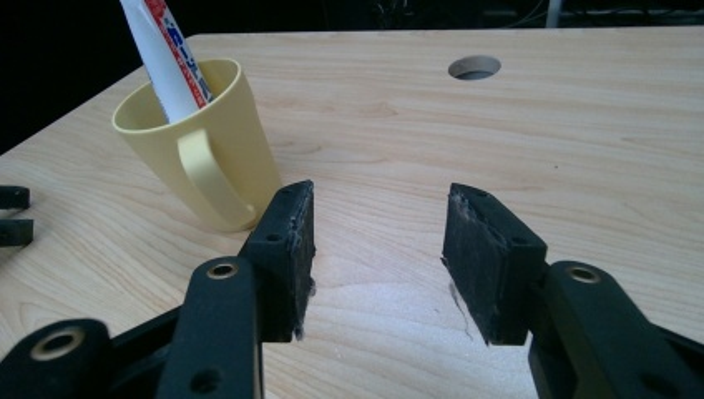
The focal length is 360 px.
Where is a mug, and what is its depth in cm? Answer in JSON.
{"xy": [206, 153], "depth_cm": 19.3}
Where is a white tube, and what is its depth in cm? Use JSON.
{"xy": [185, 95], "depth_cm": 21.8}
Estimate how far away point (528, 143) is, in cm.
26.6
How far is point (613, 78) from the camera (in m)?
0.296
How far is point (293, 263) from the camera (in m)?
0.077
